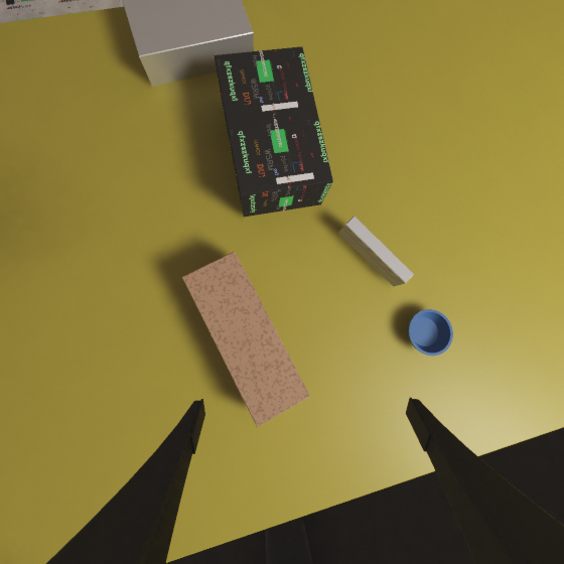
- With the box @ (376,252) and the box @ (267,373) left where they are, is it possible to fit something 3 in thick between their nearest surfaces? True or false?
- True.
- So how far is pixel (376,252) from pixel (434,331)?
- ~6 in.
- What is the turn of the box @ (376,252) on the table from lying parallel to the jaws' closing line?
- ~45°.
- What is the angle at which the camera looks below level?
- ~81°.
